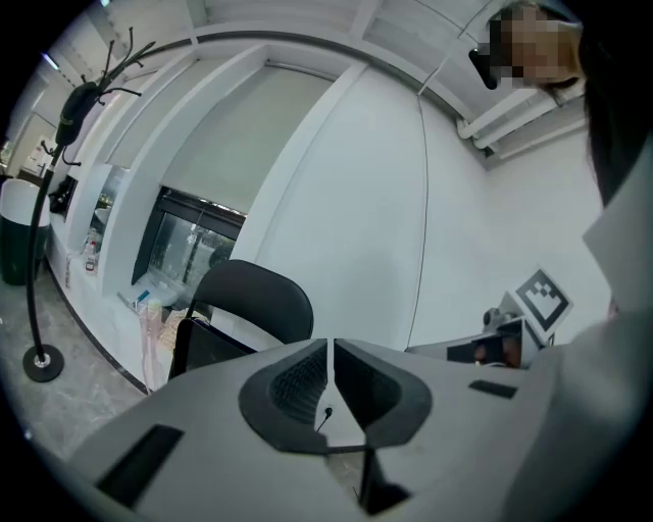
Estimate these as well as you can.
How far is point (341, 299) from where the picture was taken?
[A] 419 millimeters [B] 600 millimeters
B
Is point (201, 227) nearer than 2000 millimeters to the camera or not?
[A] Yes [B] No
A
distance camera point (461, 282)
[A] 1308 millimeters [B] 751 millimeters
B
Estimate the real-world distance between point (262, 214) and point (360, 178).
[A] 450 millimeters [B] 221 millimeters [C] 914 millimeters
A
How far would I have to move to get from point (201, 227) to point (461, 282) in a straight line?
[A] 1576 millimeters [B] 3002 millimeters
A
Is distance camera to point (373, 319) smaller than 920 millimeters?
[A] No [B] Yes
B
